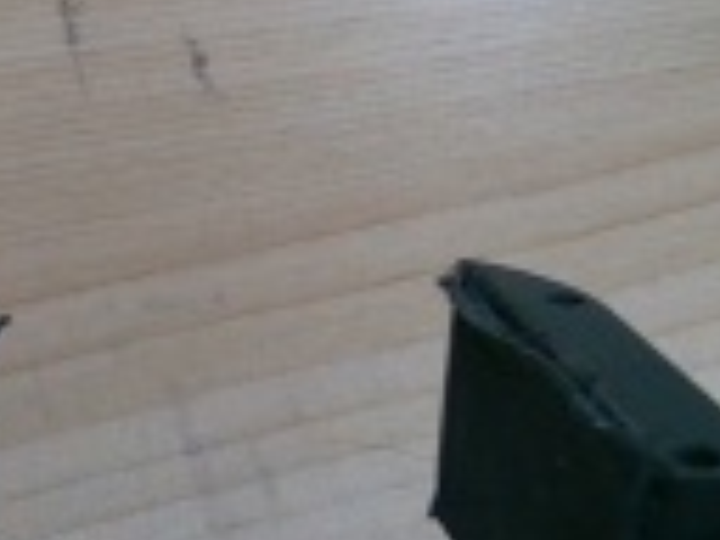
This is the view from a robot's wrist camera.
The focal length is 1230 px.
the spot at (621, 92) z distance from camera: 229 mm
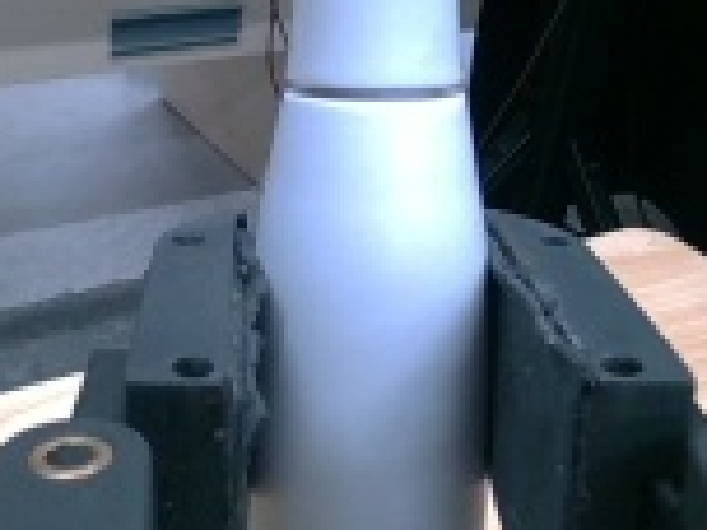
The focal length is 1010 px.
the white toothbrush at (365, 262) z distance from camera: 91 mm
